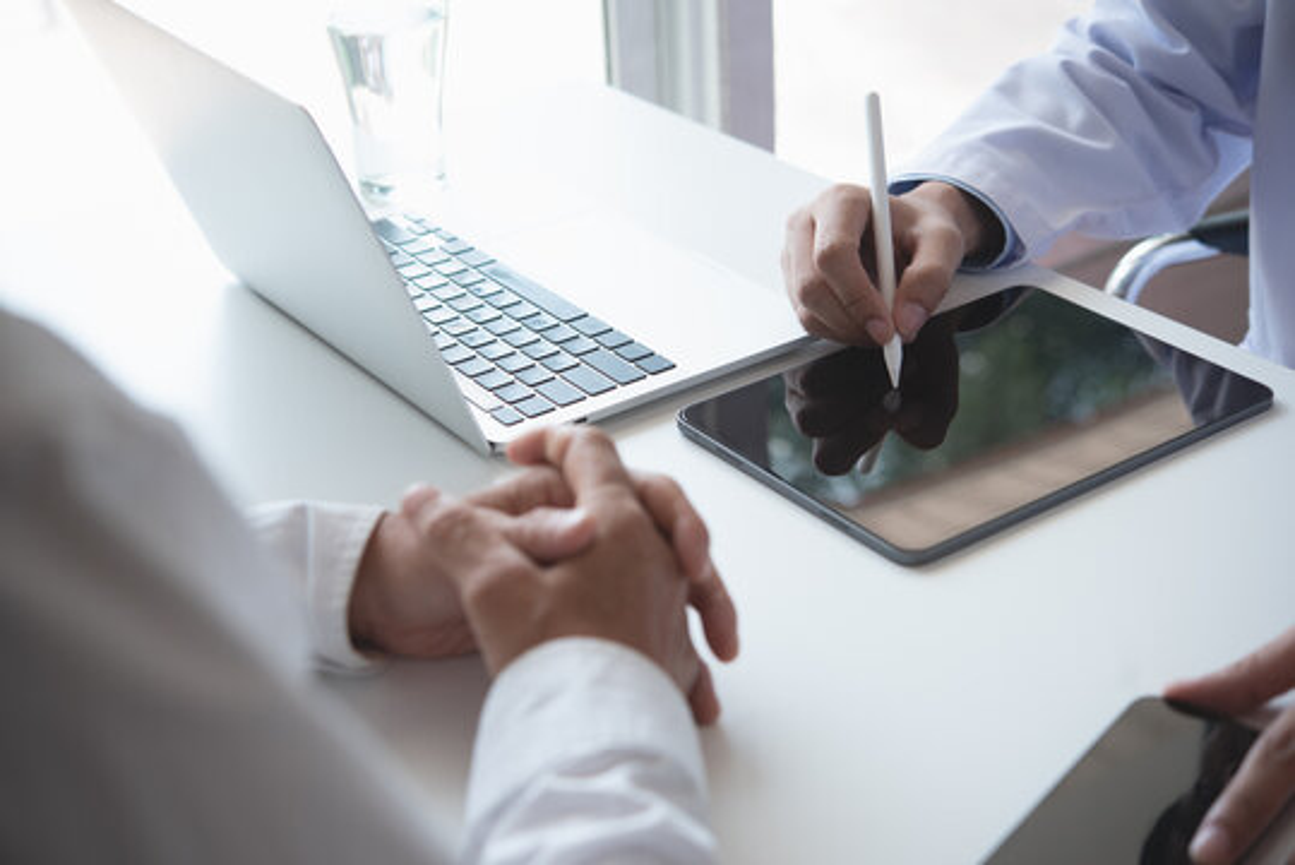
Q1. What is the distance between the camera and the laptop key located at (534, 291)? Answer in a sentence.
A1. The camera's distance to the laptop key located at (534, 291) comes out to 121.2 centimetres.

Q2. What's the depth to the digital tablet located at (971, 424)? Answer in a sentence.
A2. The camera is separated from the digital tablet located at (971, 424) by 106.6 centimetres.

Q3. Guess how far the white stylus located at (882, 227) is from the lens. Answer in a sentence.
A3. The camera sees the white stylus located at (882, 227) at a depth of 113.1 centimetres.

